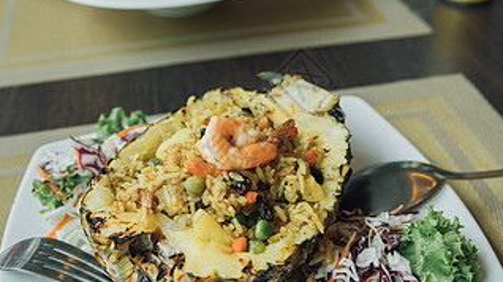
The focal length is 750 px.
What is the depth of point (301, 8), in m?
0.679
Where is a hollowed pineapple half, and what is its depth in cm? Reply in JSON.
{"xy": [220, 197], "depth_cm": 37.6}
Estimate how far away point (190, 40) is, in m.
0.640
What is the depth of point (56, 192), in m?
0.427
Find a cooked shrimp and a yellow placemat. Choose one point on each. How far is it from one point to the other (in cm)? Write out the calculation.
Cooked shrimp: at (241, 143), depth ≈ 38.6 cm
Yellow placemat: at (151, 40), depth ≈ 64.2 cm
Offset in the image plane ≈ 11.6 cm
Depth offset = 64.2 − 38.6 = 25.6 cm
Straight-line distance = √(offset in the image plane² + depth offset²) = √(11.6² + 25.6²) = 28.1 cm
